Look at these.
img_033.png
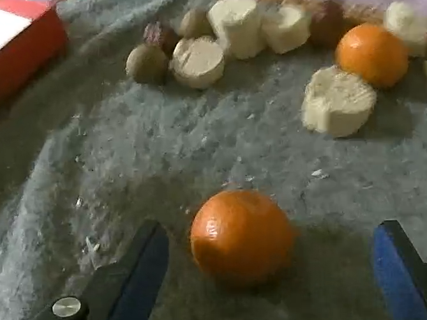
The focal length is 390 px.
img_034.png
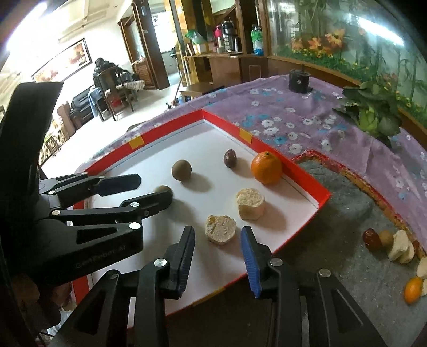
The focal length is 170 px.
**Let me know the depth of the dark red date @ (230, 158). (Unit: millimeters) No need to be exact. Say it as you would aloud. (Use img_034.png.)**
one hundred ninety-three millimetres

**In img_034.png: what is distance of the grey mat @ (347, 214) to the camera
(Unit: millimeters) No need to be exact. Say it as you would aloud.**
one hundred thirty-seven millimetres

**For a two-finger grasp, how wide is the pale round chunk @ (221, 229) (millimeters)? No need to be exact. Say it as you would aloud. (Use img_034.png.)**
twenty-seven millimetres

